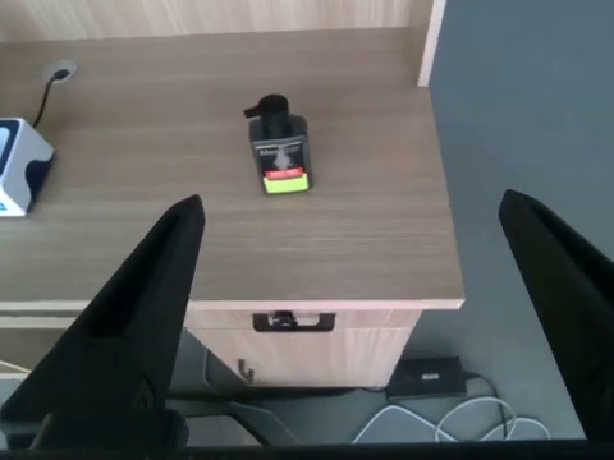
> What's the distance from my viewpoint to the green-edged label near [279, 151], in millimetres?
Estimated at 449 millimetres.
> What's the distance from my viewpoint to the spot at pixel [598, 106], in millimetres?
Estimated at 1494 millimetres.
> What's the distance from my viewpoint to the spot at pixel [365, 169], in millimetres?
Estimated at 533 millimetres.
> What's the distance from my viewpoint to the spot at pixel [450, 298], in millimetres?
Estimated at 441 millimetres.
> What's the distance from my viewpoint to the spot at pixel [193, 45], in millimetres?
Estimated at 691 millimetres.
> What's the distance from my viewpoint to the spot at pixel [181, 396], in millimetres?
Estimated at 1092 millimetres.
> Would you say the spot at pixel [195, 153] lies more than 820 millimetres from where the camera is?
Nope.
